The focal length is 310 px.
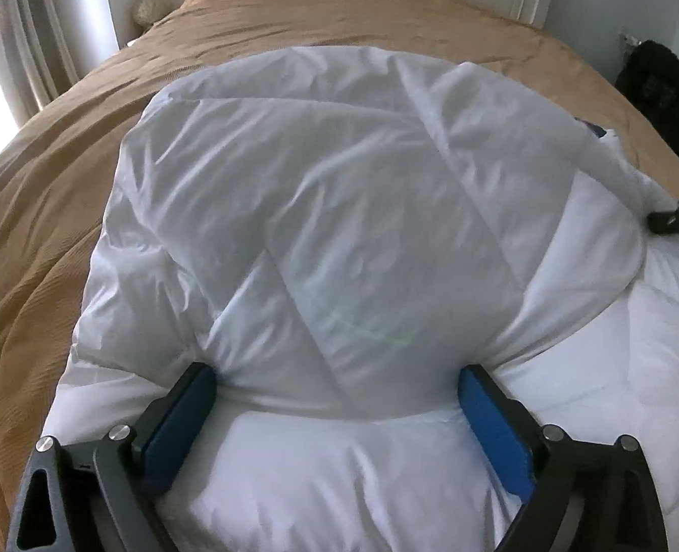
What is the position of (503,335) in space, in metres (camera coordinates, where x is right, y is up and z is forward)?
(0.061, -0.022, 0.102)

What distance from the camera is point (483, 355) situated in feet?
0.34

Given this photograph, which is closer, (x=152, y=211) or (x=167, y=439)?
(x=167, y=439)

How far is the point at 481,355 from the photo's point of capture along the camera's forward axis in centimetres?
10.3

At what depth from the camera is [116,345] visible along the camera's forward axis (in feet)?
0.30

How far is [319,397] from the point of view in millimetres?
100

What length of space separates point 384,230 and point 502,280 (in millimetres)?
49

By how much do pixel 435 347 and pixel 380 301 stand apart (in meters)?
0.03

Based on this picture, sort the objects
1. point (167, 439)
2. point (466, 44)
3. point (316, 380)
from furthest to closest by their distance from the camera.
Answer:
point (466, 44) → point (316, 380) → point (167, 439)

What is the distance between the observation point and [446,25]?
1.464ft

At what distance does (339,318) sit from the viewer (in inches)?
4.02

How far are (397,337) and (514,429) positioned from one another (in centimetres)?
4.9

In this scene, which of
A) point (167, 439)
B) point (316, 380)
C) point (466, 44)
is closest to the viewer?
point (167, 439)

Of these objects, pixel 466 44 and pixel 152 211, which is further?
pixel 466 44

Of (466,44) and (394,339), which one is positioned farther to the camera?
(466,44)

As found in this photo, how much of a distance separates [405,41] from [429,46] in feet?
0.11

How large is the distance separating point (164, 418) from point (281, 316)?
0.166ft

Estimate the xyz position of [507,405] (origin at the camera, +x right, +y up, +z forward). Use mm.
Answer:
(48, -37, 74)

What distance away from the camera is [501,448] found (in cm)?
6.7

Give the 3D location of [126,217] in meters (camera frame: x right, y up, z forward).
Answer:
(-0.094, 0.026, 0.112)

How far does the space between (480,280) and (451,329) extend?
0.069ft

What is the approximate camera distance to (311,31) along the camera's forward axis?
0.32 meters

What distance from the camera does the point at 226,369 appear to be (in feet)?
0.33
